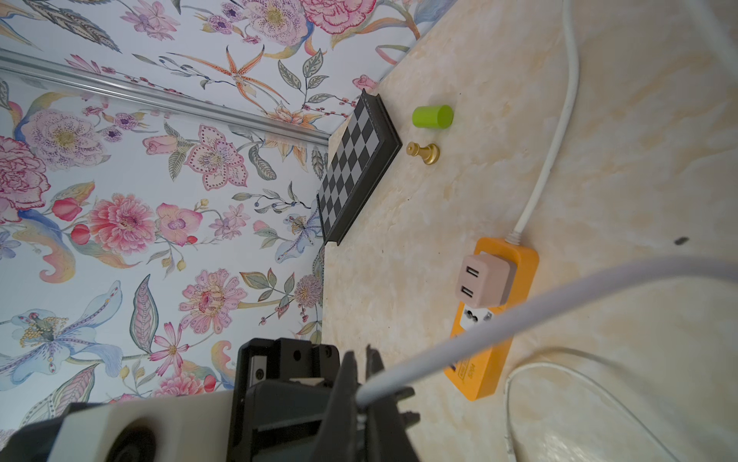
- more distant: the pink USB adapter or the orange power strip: The orange power strip.
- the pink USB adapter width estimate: 2.0 inches.
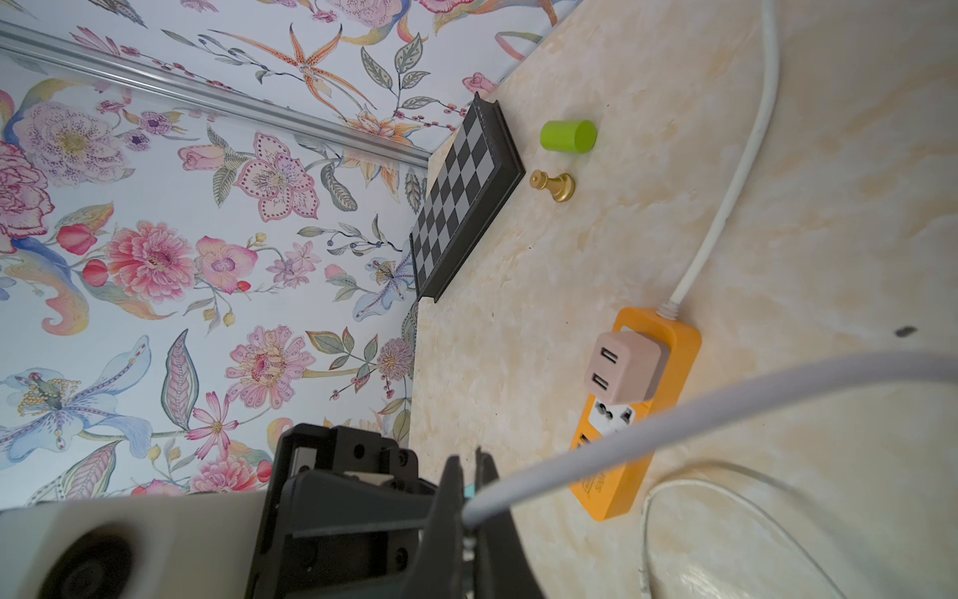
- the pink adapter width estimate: 2.0 inches.
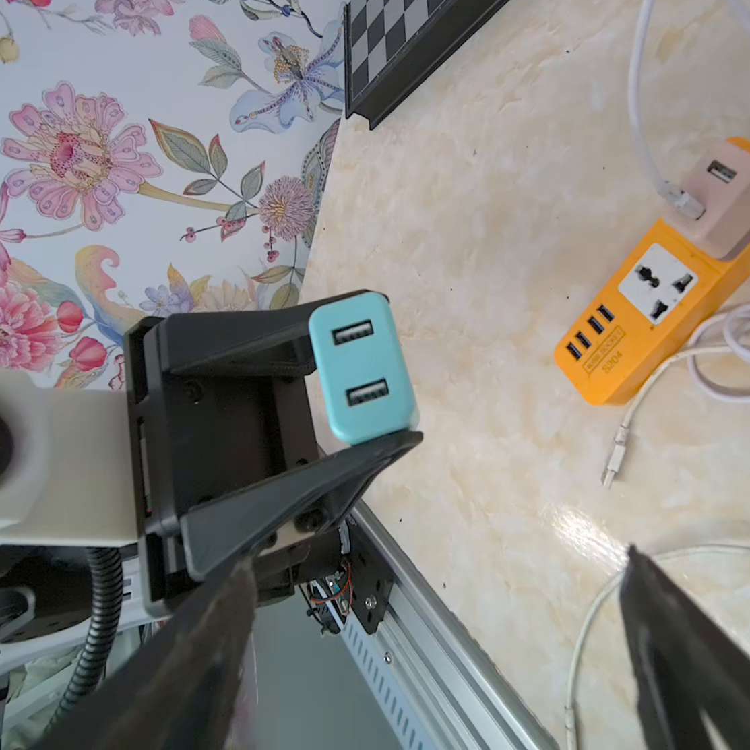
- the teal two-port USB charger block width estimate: 0.9 inches.
